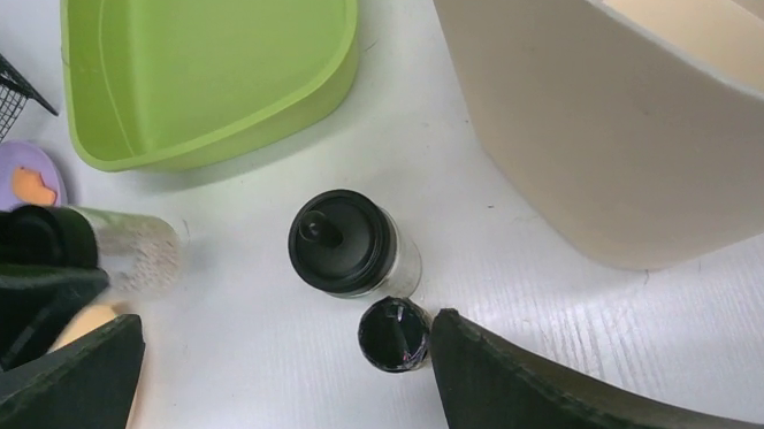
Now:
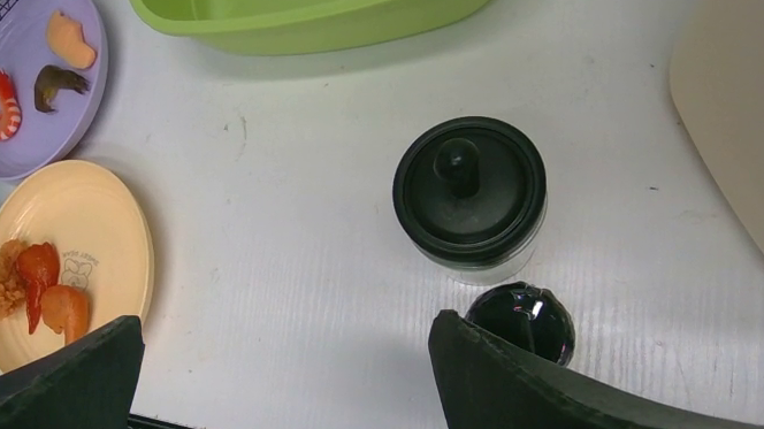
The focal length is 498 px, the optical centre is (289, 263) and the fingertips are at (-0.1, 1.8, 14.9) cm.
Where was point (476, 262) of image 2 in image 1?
[358, 290]
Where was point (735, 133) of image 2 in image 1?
[527, 158]
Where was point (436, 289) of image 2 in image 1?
[358, 318]
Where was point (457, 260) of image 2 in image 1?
[343, 291]
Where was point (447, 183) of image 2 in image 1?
[314, 242]
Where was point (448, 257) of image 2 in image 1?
[338, 291]
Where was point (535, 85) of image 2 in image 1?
[391, 149]
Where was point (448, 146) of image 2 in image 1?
[304, 218]
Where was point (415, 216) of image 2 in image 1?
[307, 267]
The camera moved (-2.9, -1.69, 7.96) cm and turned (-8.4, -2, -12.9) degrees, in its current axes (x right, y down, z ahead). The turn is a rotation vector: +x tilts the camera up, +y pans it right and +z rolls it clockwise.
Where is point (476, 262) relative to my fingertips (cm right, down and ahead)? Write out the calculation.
Match in image 1: (358, 290)
Lens distortion: small
With the camera's turn undone = (358, 290) rotated by (8.4, 2, 12.9) degrees = (376, 234)
Shift in x = 376 - 476 = -100 px
Pixels from centre = 376 - 289 = 87 px
Depth = (focal length × move right - pixels from centre × move ahead) / shift = (498 × (-2.9) - 87 × 7.96) / (-100) = (-1444.2 - 692.52) / (-100) = -2136.72 / (-100) = 21.4 cm
Right of the camera = (x - centre x) × depth / focal length = (476 - 289) × 21.4 / 498 = 8.0 cm
Down from the camera = (y - centre y) × depth / focal length = (262 - 263) × 21.4 / 498 = 0.0 cm
From the fingertips = (right, down, depth) - fingertips = (8.0, 0.0, 21.4) - (-0.1, 1.8, 14.9) = (8.1, -1.8, 6.5) cm
Between the fingers? no
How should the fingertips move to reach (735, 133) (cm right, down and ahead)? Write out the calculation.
Match in image 1: (527, 158)
Lens distortion: small
With the camera's turn undone = (527, 158) rotated by (8.4, 2, 12.9) degrees = (584, 139)
Shift in x = 584 - 735 = -151 px
Pixels from centre = 584 - 289 = 295 px
Depth = (focal length × move right - pixels from centre × move ahead) / shift = (498 × (-2.9) - 295 × 7.96) / (-151) = (-1444.2 - 2348.2) / (-151) = -3792.4 / (-151) = 25.1 cm
Right of the camera ≈ 22.8 cm
Down from the camera ≈ -6.6 cm
From the fingertips = (right, down, depth) - fingertips = (22.8, -6.6, 25.1) - (-0.1, 1.8, 14.9) = (22.9, -8.4, 10.2) cm
Between the fingers? no
